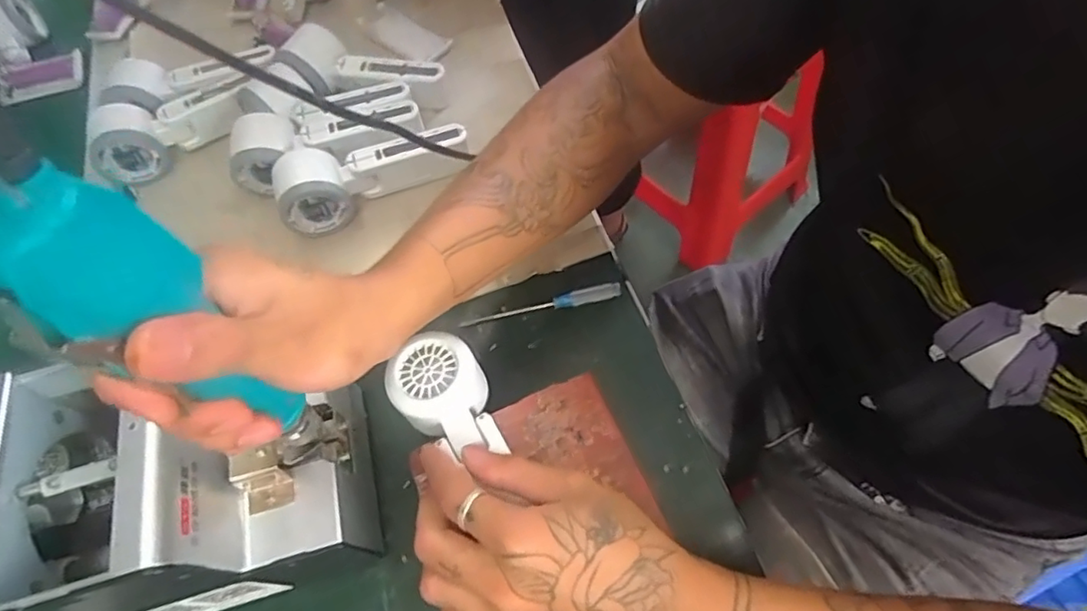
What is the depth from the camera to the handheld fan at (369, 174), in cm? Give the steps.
Edges: (274, 194), (466, 163)
Real size across the view: about 16.7 cm
Size in the image = sqrt((466 - 274)^2 + (194 - 163)^2) = 194 px
Focal length: about 580 px
Depth = focal length * real size / size in the image = 580 * 16.7 / 194 = 49.9 cm
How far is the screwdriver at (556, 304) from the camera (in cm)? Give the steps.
Edges: (460, 324), (621, 288)
Real size across the view: about 12.8 cm
Size in the image = sqrt((621 - 460)^2 + (324 - 288)^2) = 165 px
Depth = focal length * real size / size in the image = 580 * 12.8 / 165 = 45.0 cm
